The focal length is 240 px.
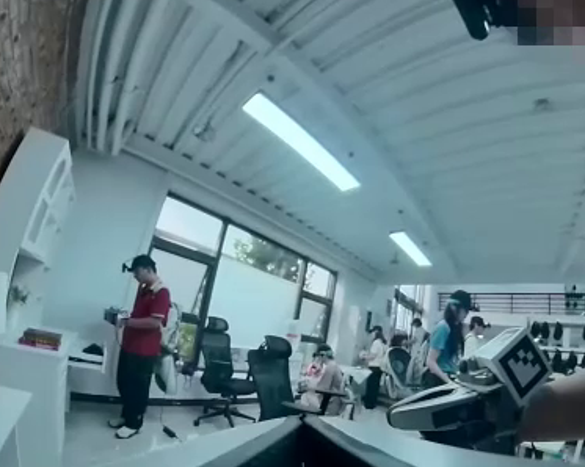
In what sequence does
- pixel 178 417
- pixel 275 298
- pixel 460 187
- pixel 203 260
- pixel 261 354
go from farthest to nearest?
pixel 275 298 > pixel 203 260 > pixel 460 187 > pixel 178 417 > pixel 261 354

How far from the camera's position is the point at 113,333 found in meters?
1.998

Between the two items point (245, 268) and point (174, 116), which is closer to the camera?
point (174, 116)

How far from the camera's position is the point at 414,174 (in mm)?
2470

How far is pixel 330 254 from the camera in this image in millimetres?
4527

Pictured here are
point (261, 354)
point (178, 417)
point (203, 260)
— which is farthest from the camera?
point (203, 260)

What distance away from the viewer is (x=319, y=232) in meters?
4.372

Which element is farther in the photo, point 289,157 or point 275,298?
point 275,298

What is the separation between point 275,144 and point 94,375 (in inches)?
120.44

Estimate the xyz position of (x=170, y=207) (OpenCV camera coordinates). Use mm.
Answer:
(-1630, -404, 3081)

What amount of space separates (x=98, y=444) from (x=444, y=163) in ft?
12.766

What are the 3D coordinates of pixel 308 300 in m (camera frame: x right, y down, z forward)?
(0.309, 1.282, 4.459)

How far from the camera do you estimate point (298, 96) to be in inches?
76.97

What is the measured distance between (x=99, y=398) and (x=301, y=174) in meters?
3.404

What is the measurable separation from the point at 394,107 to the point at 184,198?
2.711m

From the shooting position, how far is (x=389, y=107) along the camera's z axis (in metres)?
1.855

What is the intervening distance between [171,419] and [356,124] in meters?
3.294

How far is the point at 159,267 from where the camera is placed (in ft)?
9.202

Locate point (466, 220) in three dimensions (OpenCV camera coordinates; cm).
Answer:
(233.4, -29.7, 286.9)

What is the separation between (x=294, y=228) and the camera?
3998 mm

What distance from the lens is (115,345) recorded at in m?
1.970

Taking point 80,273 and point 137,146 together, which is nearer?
point 80,273

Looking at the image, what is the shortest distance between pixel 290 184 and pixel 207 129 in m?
1.441
